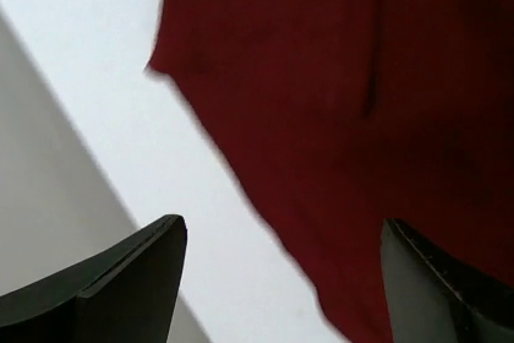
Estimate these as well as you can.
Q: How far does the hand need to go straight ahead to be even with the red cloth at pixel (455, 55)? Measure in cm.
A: 6 centimetres
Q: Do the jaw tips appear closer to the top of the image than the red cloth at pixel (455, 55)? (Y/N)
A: N
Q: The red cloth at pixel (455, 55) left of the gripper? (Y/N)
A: N
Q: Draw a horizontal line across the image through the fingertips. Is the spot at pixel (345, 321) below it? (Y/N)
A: Y
